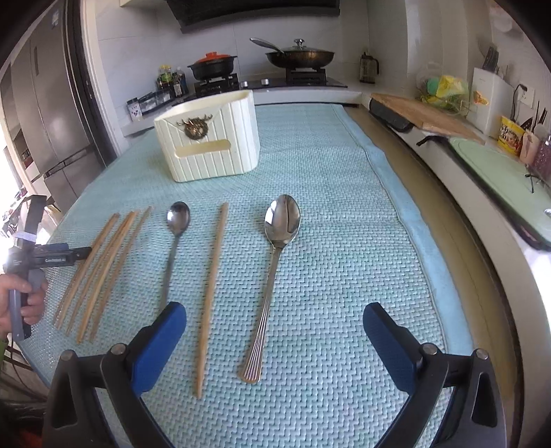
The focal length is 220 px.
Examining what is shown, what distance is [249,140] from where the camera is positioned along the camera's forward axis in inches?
12.79

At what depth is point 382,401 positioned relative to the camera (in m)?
0.108

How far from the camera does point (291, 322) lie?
0.171 m

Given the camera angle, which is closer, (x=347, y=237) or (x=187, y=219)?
(x=347, y=237)

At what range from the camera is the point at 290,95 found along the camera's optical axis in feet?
2.219

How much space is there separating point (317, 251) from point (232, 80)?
40.74 inches

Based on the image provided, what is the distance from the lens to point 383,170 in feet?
1.102

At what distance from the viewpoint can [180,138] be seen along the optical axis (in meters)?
0.302

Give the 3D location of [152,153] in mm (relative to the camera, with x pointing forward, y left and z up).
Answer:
(515, 346, 205)

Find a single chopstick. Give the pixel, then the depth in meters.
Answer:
[210,284], 0.203 meters

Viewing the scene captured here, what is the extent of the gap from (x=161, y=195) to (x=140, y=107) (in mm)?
805

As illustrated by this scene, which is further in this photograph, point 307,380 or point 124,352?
point 307,380

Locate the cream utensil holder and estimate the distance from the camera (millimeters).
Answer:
(210, 151), 323 millimeters

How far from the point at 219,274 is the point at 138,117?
0.994 m

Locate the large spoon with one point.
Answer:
(277, 249)

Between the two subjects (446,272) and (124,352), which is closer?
(124,352)

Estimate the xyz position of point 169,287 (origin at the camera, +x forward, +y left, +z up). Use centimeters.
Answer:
(20.6, 11.5, -6.7)

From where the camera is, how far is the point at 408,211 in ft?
0.846

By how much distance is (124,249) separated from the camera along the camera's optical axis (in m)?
0.253

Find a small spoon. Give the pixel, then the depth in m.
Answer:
(178, 219), 0.263 m

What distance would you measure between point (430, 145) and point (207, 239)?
1.303ft
